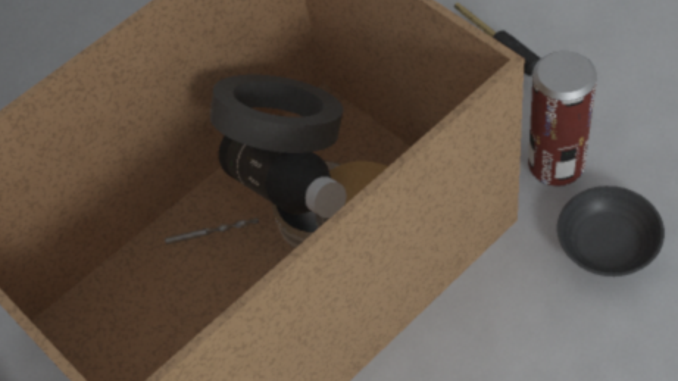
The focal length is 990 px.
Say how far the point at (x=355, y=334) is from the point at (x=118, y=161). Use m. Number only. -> 0.258
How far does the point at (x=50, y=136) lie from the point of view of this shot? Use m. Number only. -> 0.800
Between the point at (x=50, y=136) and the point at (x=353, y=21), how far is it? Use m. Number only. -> 0.272
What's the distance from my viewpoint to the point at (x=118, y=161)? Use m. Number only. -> 0.871
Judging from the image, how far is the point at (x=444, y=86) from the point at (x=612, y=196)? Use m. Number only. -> 0.191
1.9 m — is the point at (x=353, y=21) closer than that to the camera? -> yes
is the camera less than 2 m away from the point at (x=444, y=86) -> yes
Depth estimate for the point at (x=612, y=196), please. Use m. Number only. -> 0.883
